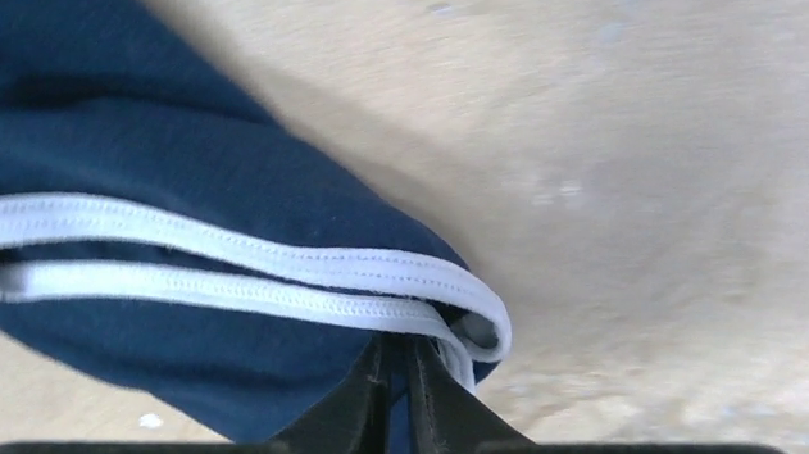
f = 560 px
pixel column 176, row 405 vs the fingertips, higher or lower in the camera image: lower
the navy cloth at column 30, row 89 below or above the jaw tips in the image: above
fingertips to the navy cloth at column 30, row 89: 100 mm
